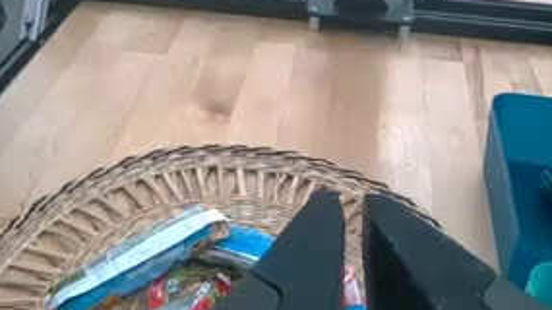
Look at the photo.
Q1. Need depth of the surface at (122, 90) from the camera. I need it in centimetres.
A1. roughly 64.6cm

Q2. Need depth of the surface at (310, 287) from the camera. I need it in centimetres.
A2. roughly 7.2cm

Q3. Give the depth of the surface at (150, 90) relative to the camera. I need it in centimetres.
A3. roughly 64.8cm

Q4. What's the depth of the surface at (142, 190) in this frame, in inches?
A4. roughly 20.3in

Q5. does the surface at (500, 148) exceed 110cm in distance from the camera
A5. no

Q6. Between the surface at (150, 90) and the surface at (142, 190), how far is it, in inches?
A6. roughly 6.5in

